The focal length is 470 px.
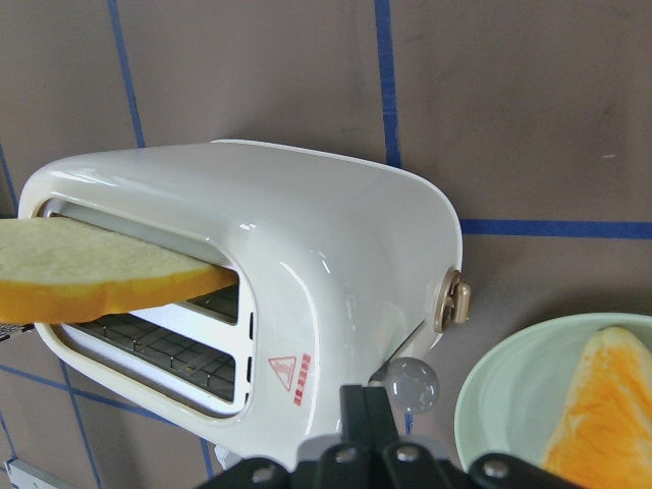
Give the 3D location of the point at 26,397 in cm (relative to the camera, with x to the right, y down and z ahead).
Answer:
(-45.4, 23.1, 71.1)

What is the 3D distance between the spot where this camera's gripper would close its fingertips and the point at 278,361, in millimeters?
50

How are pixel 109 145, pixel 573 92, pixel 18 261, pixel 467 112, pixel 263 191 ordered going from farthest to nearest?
pixel 109 145 > pixel 467 112 > pixel 573 92 > pixel 263 191 > pixel 18 261

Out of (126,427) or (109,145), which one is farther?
(126,427)

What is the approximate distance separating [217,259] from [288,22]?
0.669ft

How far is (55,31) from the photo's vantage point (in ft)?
1.47

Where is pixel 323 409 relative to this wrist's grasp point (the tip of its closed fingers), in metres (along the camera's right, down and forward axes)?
(-0.014, 0.009, 0.031)

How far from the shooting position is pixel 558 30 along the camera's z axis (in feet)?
0.84

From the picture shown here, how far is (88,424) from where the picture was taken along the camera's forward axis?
2.108 feet

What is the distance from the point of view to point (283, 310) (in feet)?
0.62

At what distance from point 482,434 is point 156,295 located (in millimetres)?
259

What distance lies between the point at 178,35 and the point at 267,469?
36.5cm

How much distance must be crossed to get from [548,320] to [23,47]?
54.1 centimetres

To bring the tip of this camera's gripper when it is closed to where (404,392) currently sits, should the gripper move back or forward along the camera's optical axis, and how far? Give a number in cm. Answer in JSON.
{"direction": "forward", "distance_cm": 3.5}

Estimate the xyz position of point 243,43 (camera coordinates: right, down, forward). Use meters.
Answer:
(-0.062, -0.150, 0.352)

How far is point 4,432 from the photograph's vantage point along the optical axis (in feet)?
2.58

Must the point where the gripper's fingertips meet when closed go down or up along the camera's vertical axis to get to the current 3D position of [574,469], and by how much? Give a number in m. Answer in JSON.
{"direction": "down", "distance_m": 0.073}

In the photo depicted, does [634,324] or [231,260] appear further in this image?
[634,324]

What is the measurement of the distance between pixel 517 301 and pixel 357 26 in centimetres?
20.7

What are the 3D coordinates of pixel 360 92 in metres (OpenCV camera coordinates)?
(0.022, -0.103, 0.319)

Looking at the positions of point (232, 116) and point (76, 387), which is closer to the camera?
point (232, 116)

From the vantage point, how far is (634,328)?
0.27 meters

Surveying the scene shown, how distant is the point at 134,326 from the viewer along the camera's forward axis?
0.28 meters

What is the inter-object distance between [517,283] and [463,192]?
2.70 inches

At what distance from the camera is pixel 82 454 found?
677mm

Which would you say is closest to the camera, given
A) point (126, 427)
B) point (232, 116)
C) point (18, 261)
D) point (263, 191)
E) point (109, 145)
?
point (18, 261)

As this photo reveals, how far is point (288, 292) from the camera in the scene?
185 millimetres
